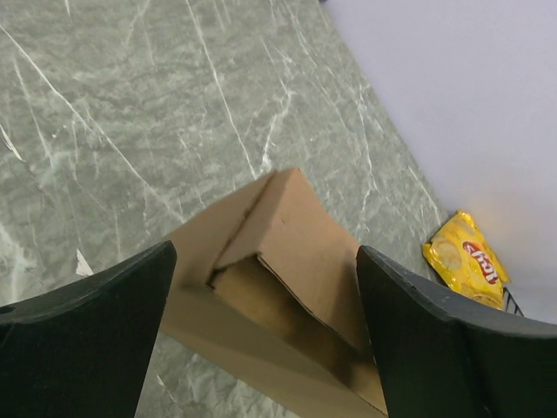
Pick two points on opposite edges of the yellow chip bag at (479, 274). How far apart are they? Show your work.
Physical span ≈ 15.6 cm
Opposite edges: (441, 228), (502, 303)
Span in the image = √((502 - 441)² + (303 - 228)²) = 97 px
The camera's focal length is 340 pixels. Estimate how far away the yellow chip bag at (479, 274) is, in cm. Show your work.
Distance = focal length · physical span / span in the image = 340 · 15.6 / 97 = 54.7 cm
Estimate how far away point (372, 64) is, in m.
0.692
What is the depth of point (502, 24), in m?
0.548
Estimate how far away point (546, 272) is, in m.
0.655
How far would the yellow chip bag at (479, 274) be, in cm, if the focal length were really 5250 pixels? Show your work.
Distance = focal length · physical span / span in the image = 5250 · 15.6 / 97 = 844.3 cm
